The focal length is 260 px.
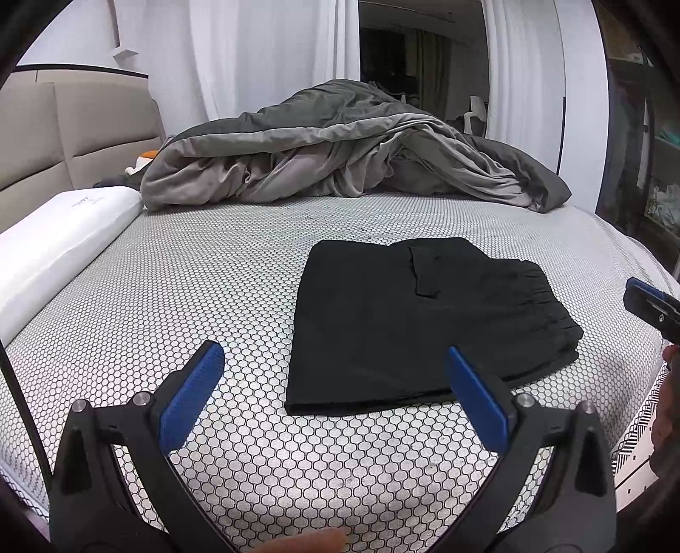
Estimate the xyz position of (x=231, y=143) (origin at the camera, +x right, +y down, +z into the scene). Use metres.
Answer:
(-0.297, -0.377, 0.655)

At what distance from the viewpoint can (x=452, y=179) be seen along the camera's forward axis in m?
0.727

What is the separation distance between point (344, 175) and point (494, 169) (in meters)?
0.587

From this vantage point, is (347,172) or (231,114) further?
(231,114)

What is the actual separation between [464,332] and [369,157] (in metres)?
0.581

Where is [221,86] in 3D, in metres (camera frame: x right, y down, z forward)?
(-0.825, -1.376, 1.436)

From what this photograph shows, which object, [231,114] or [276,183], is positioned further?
[231,114]

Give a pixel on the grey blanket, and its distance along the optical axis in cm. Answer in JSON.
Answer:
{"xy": [340, 152], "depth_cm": 69.5}

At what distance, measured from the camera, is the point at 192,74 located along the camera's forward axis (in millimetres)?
1316

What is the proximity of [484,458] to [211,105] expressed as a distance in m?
2.211

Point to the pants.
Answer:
(416, 323)

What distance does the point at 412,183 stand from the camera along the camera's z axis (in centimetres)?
79.7

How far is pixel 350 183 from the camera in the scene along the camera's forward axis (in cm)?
76.2

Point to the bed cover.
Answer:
(192, 277)

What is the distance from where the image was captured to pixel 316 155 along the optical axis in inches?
27.33

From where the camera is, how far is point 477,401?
3.07 inches

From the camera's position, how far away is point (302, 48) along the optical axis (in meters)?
1.306

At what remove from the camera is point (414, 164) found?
0.739m

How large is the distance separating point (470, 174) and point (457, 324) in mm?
633
